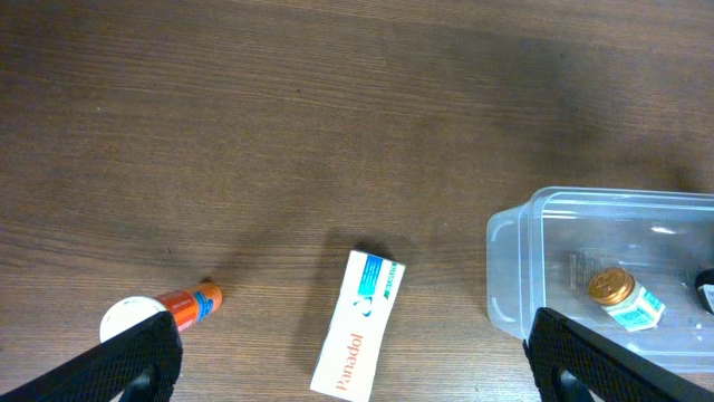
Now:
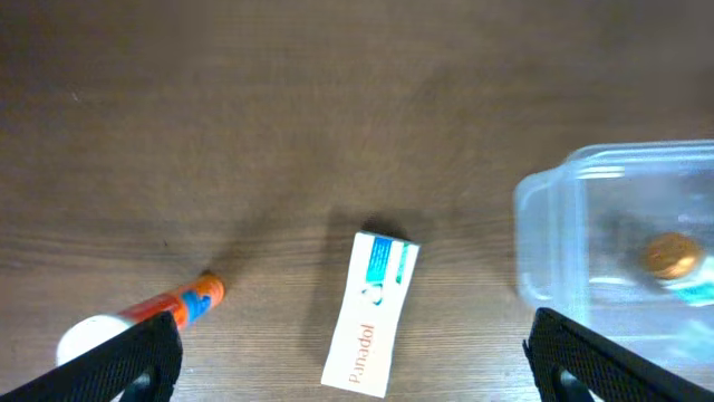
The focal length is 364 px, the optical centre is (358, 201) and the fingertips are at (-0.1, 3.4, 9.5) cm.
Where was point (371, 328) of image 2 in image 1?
[360, 338]
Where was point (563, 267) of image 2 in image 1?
[526, 293]
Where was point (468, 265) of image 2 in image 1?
[445, 287]
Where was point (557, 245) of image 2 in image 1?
[520, 274]
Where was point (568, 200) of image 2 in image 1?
[531, 235]
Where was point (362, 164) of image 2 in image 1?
[358, 192]
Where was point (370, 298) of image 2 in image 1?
[361, 310]
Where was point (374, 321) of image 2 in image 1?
[363, 331]
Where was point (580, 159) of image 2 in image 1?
[542, 197]
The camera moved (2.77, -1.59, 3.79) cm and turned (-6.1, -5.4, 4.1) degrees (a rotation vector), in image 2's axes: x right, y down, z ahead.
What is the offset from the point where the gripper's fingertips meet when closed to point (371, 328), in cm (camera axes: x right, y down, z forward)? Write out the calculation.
Same point in image 1: (360, 338)
Lens distortion: small
With the camera's turn undone = (360, 338) rotated by (6.1, 5.4, -4.1) degrees = (402, 294)
Shift in y = 294 - 328 = -34 px
Pixels from centre = 294 - 201 = 93 px
Depth = (focal length · move down - pixels from centre · move ahead) / shift = (364 · (-1.59) - 93 · 3.79) / (-34) = (-578.76 - 352.47) / (-34) = -931.23 / (-34) = 27.4 cm
Right of the camera = (x - centre x) · depth / focal length = (371 - 358) · 27.4 / 364 = 1.0 cm
Down from the camera = (y - centre y) · depth / focal length = (328 - 201) · 27.4 / 364 = 9.6 cm
Offset = (right, down, depth) - fingertips = (1.0, 9.6, 27.4) - (-0.1, 3.4, 9.5) = (1.1, 6.2, 17.9) cm
If I closed now, would that point be between the fingertips? no
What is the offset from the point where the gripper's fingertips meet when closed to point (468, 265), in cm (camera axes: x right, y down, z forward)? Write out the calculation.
Same point in image 1: (445, 287)
Lens distortion: small
With the camera's turn undone = (445, 287) rotated by (6.1, 5.4, -4.1) degrees = (485, 241)
Shift in y = 241 - 265 = -24 px
Pixels from centre = 241 - 201 = 40 px
Depth = (focal length · move down - pixels from centre · move ahead) / shift = (364 · (-1.59) - 40 · 3.79) / (-24) = (-578.76 - 151.6) / (-24) = -730.36 / (-24) = 30.4 cm
Right of the camera = (x - centre x) · depth / focal length = (468 - 358) · 30.4 / 364 = 9.2 cm
Down from the camera = (y - centre y) · depth / focal length = (265 - 201) · 30.4 / 364 = 5.3 cm
Offset = (right, down, depth) - fingertips = (9.2, 5.3, 30.4) - (-0.1, 3.4, 9.5) = (9.3, 1.9, 20.9) cm
If I closed now, would that point be between the fingertips? no
